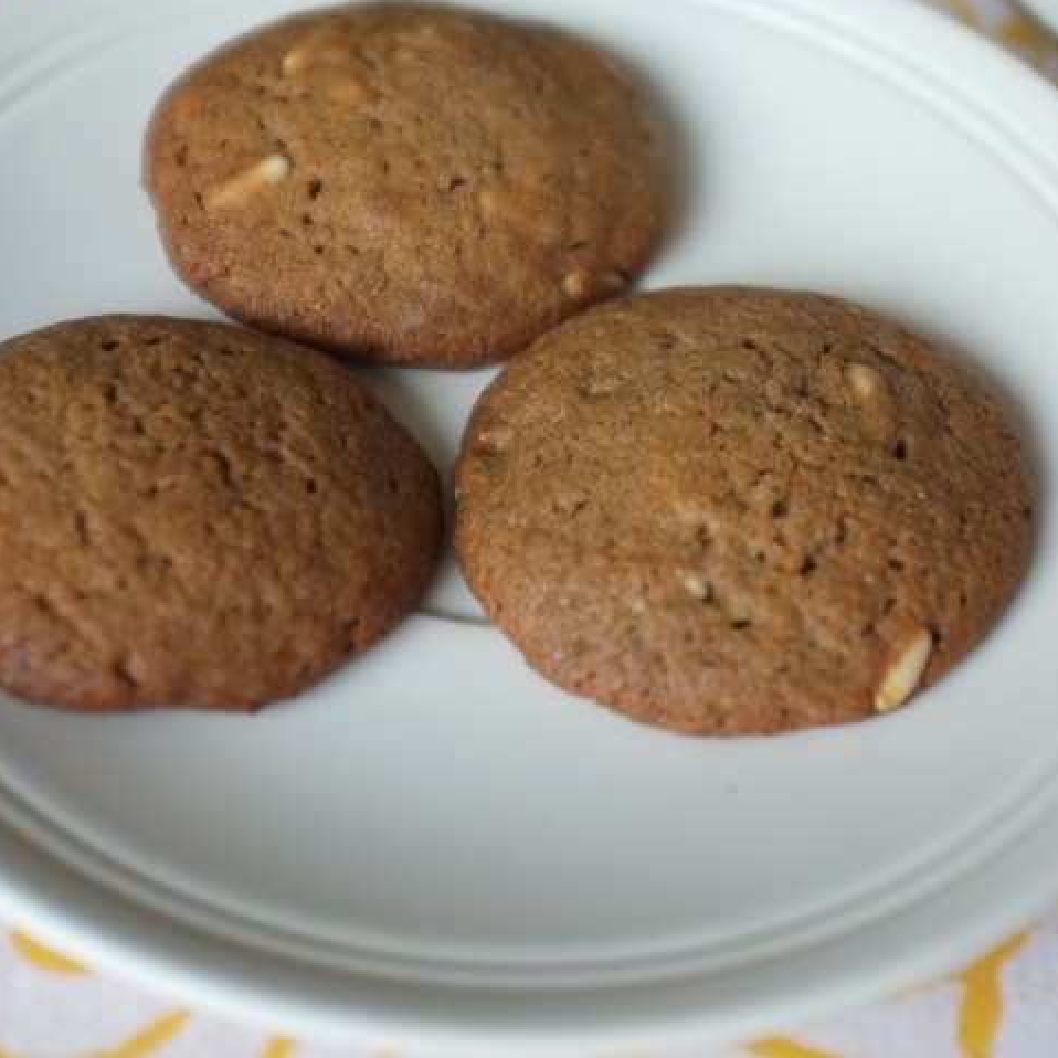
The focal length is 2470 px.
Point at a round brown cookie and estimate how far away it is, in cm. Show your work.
Pixel: (743, 509)
Endpoints: (458, 495), (1028, 522)
Size in the image = √((1028 − 458)² + (522 − 495)²) = 571 px
True size ≈ 6.8 cm
Distance = focal length × true size / size in the image = 2470 × 6.8 / 571 = 29.4 cm
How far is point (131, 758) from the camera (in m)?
0.276
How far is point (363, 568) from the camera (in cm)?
28.8
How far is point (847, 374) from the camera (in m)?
0.305
